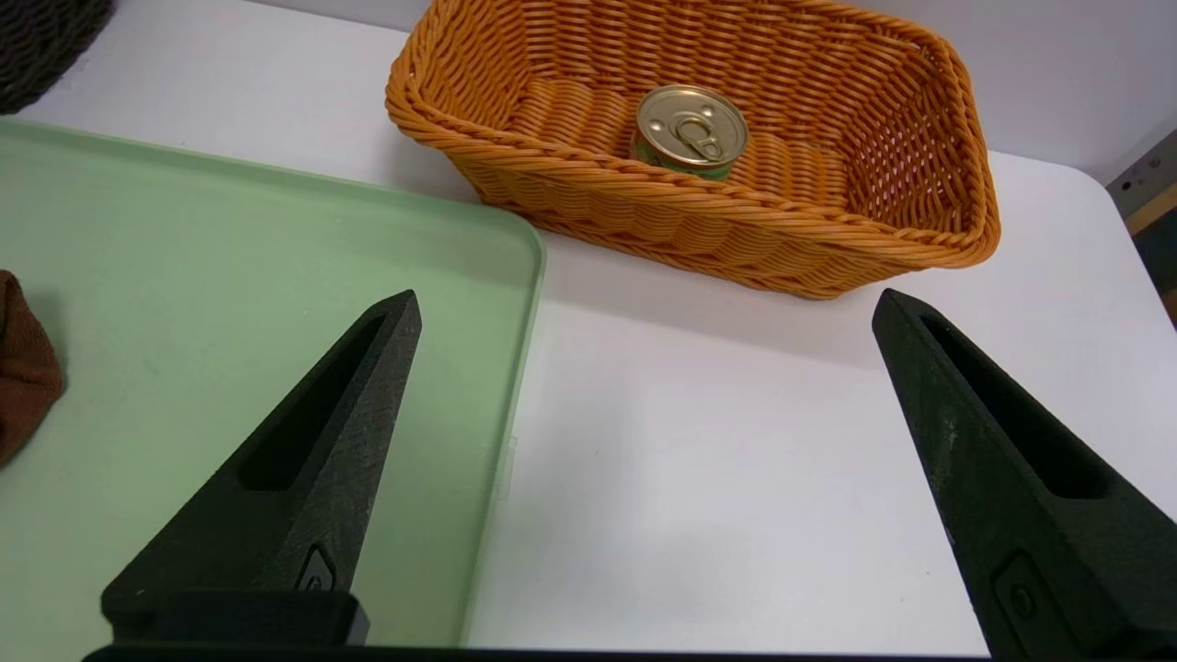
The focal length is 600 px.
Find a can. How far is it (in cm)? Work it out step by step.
Position in the image: (692, 127)
Opposite edges: (636, 116), (747, 143)
Size in pixels = √((747 - 636)² + (143 - 116)²) = 114 px
Actual size ≈ 6.6 cm
Depth = focal length × actual size / size in pixels = 600 × 6.6 / 114 = 34.7 cm
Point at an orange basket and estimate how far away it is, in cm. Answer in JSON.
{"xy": [537, 90], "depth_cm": 40.1}
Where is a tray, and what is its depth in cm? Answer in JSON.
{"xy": [198, 263], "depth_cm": 30.9}
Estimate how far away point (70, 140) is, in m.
0.327
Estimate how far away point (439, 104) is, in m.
0.302
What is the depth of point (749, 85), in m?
0.396
